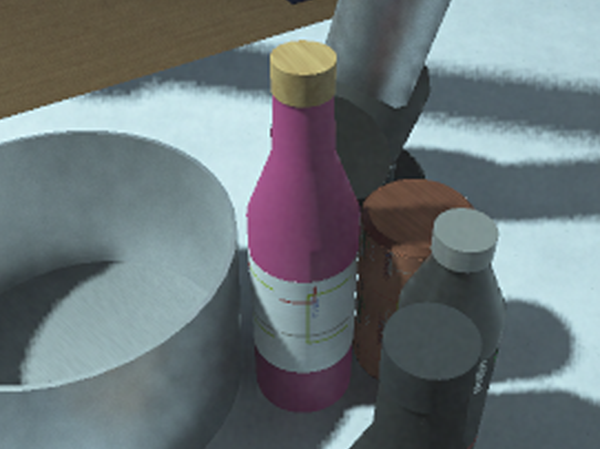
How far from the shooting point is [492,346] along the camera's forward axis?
39.7cm

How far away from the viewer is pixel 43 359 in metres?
0.527

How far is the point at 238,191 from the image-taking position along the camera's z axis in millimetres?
654

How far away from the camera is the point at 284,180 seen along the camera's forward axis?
0.394 meters

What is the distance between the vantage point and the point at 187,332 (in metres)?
0.406

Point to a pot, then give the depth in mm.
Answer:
[49, 304], 561 mm

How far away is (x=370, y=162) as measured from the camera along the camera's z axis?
1.767 ft

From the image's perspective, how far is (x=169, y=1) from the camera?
2.290 metres

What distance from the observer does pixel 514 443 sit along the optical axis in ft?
1.580
